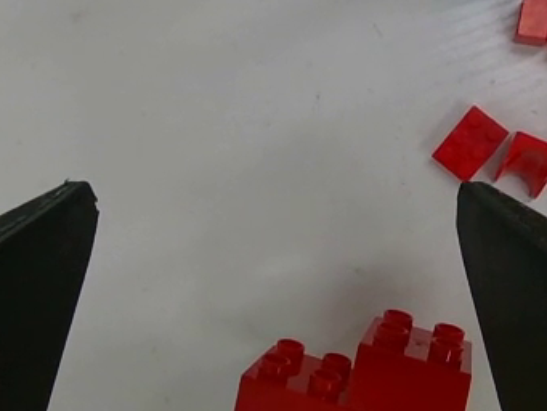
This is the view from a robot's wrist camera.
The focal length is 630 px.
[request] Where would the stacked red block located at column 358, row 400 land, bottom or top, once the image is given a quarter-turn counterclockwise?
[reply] Top.
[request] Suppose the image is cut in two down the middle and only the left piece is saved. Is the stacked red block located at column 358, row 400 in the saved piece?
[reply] No.
